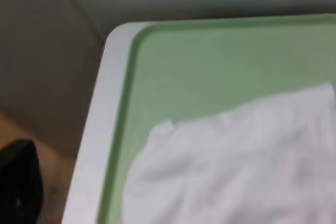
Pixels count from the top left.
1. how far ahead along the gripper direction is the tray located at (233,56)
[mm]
374mm
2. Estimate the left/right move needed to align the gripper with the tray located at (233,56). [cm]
right 4.5cm
